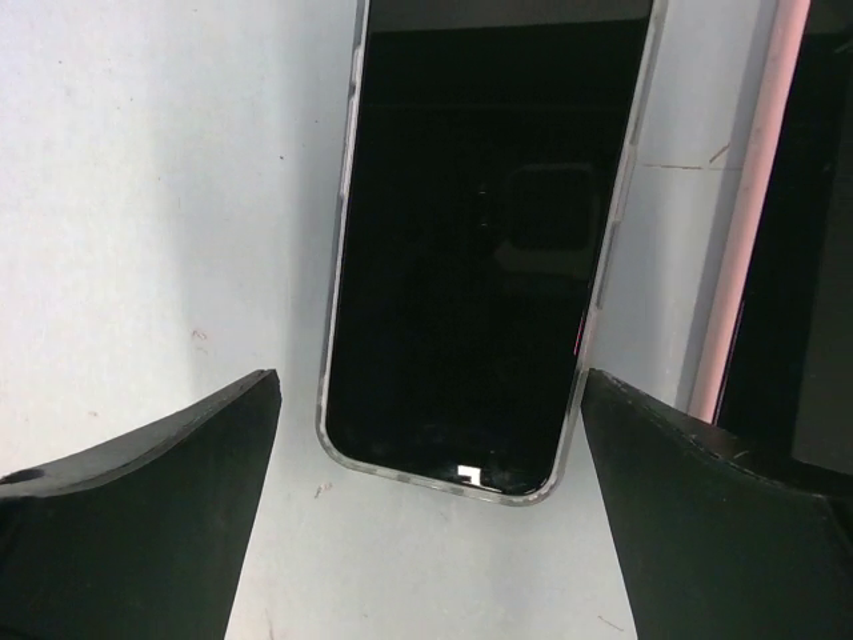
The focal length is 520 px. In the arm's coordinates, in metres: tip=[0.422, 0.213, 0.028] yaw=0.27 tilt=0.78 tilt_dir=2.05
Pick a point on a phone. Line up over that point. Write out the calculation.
Phone: pixel (496, 110)
Where the gripper would land: (431, 379)
Error right in the image ≈ 0.019 m
Error up in the image ≈ 0.074 m
Image right, in the arm's axes = (cos(yaw), sin(yaw)) = (cos(0.27), sin(0.27)) = (0.964, 0.267)
Image up, in the arm's axes = (-sin(yaw), cos(yaw)) = (-0.267, 0.964)
Move = error right × image right + error up × image up = 0.019 × (0.964, 0.267) + 0.074 × (-0.267, 0.964) = (-0.001, 0.076) m
New position = tip + move = (0.422, 0.213) + (-0.001, 0.076) = (0.421, 0.289) m
Distance to move = √((-0.001)² + 0.076²) = 0.076 m
Lined up before the move (within 0.02 m)? 0.076 ≥ 0.02, so no
